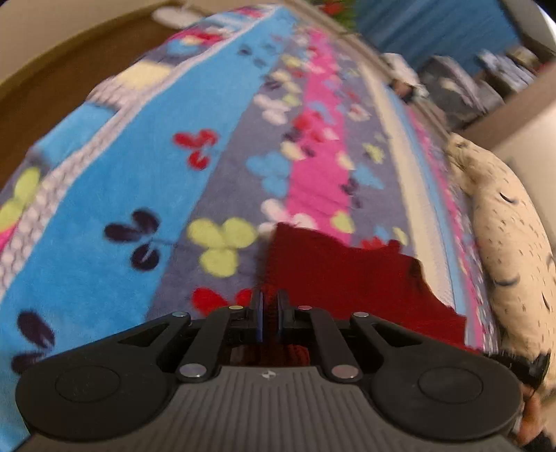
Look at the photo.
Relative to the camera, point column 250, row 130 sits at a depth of 35.3 centimeters.
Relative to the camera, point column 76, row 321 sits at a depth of 14.5 centimeters.
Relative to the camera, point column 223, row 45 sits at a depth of 42.6 centimeters.
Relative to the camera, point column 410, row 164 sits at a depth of 76.5 centimeters.
